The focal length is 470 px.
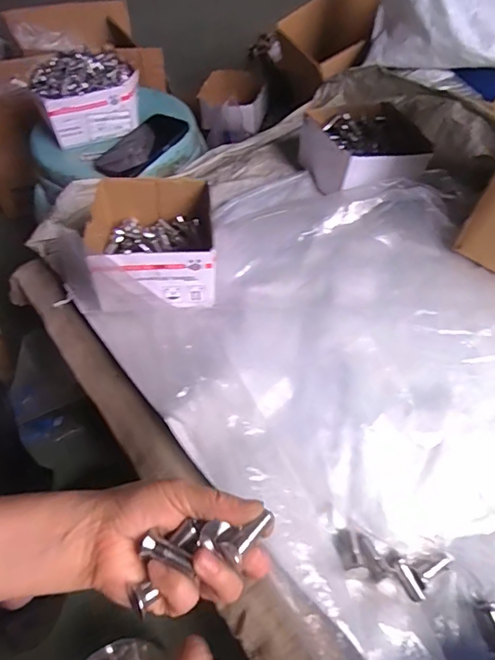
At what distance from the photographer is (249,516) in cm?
27.7

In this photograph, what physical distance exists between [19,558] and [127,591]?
6.6 cm

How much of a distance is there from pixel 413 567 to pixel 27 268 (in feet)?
1.907

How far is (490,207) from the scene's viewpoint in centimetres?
51.4

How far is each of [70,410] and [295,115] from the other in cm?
67.8

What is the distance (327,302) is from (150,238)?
0.238 meters

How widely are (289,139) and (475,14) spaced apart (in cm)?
35.6

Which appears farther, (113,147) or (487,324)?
(113,147)

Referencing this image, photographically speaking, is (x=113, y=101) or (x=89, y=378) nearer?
(x=89, y=378)

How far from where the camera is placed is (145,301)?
1.744ft

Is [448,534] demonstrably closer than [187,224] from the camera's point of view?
Yes

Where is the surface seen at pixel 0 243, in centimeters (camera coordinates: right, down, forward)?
(-55.6, -19.4, 105.9)

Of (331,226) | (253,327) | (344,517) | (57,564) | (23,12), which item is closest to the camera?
(57,564)

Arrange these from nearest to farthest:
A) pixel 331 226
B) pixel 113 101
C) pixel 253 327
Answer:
pixel 253 327
pixel 331 226
pixel 113 101

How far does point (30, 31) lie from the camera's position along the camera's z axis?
1.352 metres

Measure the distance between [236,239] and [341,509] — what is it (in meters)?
0.337

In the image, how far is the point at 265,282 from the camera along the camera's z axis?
0.538m

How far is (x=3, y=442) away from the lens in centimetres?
47.4

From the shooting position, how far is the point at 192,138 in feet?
2.623

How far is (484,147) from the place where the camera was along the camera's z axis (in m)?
0.705

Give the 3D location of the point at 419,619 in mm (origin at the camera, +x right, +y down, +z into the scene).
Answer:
(138, 233, 379)

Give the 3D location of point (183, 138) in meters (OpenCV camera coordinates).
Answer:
(-0.105, -0.315, 0.771)

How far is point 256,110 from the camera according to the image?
1.086m
